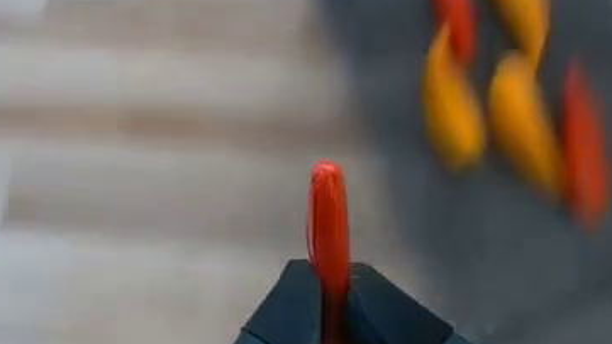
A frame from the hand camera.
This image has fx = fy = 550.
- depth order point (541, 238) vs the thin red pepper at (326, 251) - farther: point (541, 238)
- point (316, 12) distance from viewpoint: 0.248 m
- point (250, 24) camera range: 0.249 m
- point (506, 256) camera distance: 0.224 m
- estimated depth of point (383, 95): 0.239 m
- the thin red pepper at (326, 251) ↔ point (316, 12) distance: 0.173 m
